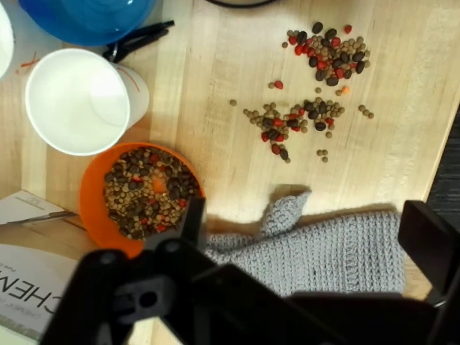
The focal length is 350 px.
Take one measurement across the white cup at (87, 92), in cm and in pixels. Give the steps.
Actual size ~ 8.3 cm
Edge pixels: (61, 151), (103, 58)
Apparent size = sqrt((103 - 61)**2 + (151 - 58)**2) = 102 px
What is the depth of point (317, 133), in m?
0.344
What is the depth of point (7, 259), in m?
0.285
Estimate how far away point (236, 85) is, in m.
0.335
